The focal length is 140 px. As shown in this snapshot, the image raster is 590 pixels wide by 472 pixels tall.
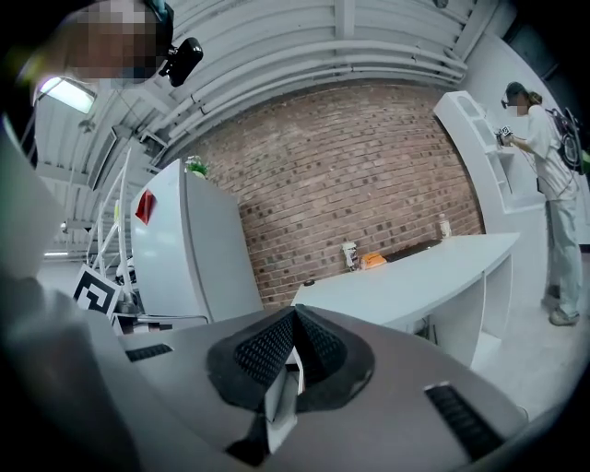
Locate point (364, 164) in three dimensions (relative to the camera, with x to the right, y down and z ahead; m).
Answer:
(0.520, -0.540, 0.922)

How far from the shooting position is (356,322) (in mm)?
75

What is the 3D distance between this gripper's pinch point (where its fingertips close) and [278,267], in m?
0.917

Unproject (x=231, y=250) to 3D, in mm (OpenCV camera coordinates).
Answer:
(-375, 84, 780)

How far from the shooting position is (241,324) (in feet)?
0.230

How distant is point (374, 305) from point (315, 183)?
2.789 ft

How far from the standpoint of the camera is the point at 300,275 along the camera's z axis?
97.1 cm

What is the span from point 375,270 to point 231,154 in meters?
1.459

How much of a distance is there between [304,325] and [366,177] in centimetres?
109.5

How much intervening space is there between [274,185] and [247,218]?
0.330 meters

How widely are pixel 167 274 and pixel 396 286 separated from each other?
0.930 meters

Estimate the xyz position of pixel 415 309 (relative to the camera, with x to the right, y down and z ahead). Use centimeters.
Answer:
(33.1, 20.2, 28.9)

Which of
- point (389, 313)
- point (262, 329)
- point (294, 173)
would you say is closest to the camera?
point (262, 329)

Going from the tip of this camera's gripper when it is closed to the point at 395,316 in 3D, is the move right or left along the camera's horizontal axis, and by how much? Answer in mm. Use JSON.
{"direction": "right", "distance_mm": 278}

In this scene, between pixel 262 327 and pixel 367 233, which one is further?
pixel 367 233

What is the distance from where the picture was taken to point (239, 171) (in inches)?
42.66

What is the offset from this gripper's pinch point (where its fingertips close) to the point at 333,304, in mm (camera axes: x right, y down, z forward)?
(157, 219, 406)

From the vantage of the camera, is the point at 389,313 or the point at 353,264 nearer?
the point at 389,313

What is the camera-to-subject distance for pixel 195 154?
1.185 m

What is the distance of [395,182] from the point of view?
88.0 centimetres

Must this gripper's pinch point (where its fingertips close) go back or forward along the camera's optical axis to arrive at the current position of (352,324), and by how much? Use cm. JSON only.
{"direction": "back", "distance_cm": 3.4}

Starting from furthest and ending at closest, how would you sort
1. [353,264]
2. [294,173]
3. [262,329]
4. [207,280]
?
[294,173] → [353,264] → [207,280] → [262,329]

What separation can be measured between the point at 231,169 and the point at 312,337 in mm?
1338

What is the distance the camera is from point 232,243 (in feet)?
2.639

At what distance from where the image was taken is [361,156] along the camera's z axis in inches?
36.46

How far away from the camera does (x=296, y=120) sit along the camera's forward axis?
1019 mm

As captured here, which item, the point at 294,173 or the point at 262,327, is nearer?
the point at 262,327
